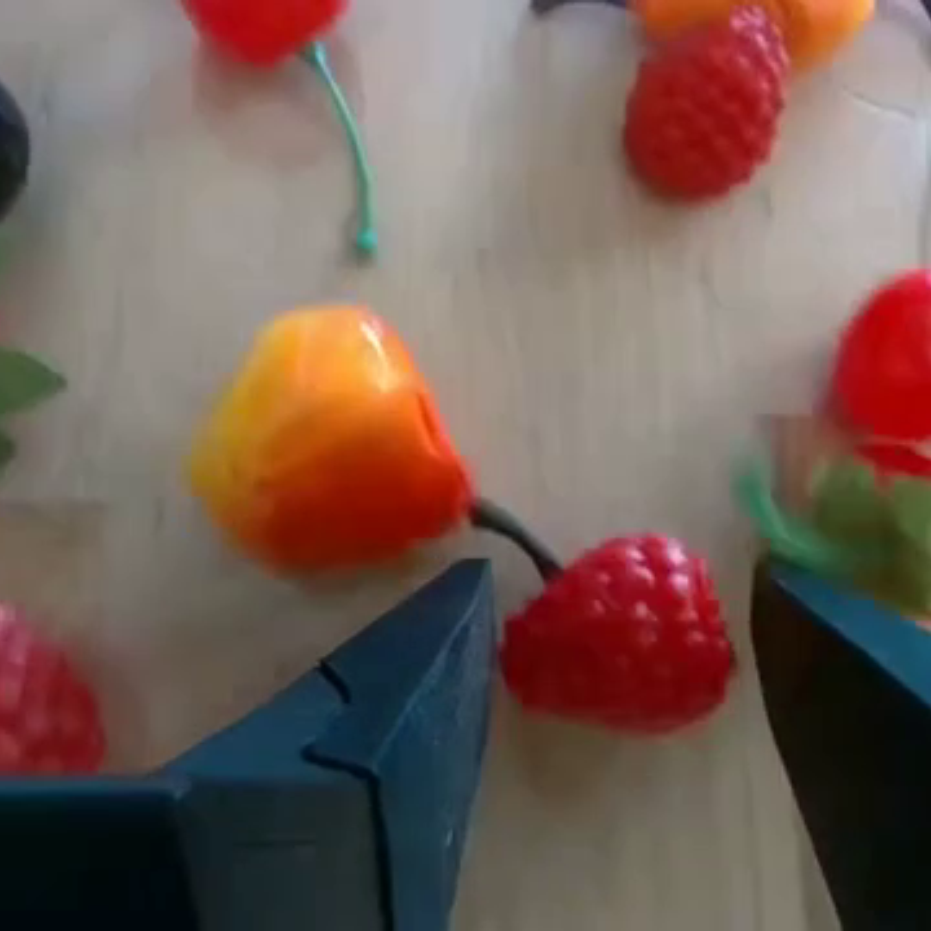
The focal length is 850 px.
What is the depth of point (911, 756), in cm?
6.8
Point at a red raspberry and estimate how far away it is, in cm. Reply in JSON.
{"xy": [619, 634], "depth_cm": 10.0}
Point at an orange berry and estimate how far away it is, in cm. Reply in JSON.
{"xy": [329, 438], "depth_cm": 8.9}
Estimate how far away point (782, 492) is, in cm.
12.1
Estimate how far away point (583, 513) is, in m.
0.12
